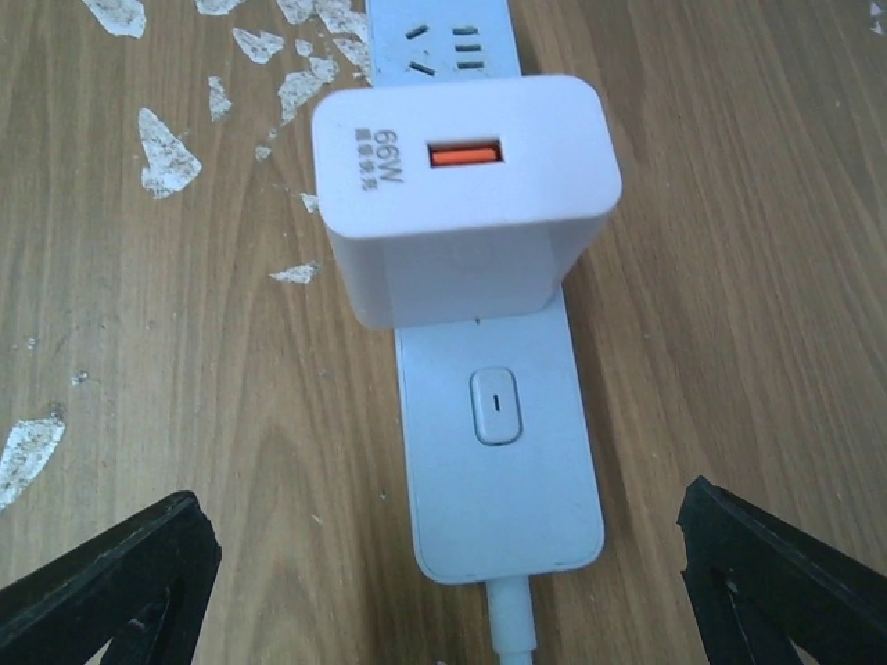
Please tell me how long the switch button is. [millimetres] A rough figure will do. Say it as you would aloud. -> Eighteen millimetres
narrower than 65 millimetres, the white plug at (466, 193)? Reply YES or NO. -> YES
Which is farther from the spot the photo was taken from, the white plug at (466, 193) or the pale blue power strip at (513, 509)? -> The pale blue power strip
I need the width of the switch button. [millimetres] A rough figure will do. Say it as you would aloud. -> Eleven millimetres
